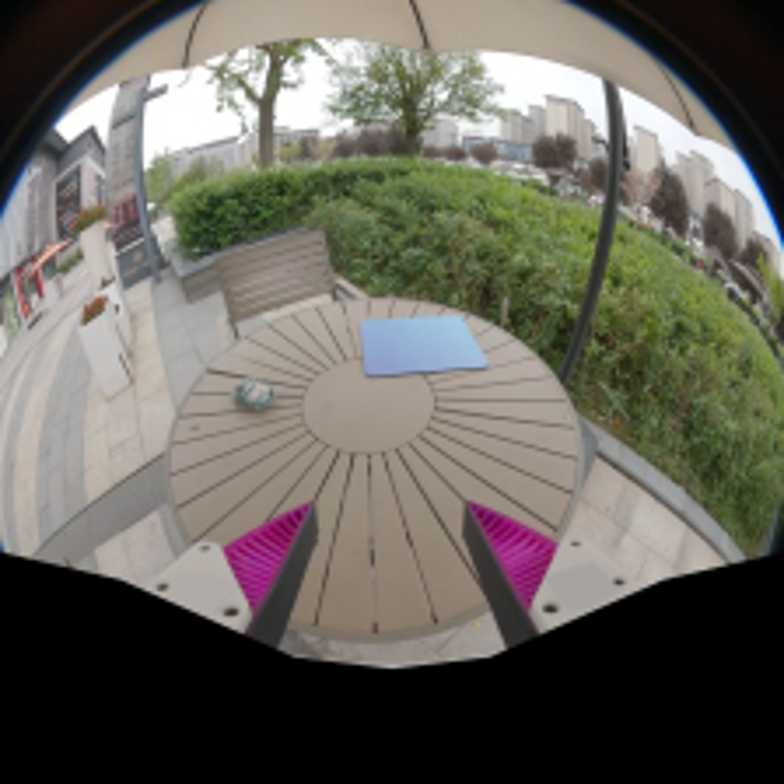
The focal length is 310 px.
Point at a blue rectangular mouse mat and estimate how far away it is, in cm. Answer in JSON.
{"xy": [425, 348], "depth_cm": 67.5}
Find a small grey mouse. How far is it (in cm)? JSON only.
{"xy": [257, 397], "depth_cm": 53.7}
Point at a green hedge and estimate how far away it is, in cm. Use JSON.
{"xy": [561, 264], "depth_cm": 143.1}
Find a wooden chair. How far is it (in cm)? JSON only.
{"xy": [278, 274], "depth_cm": 112.9}
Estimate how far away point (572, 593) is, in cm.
6.4
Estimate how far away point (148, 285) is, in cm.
326.7
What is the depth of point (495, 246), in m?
1.796
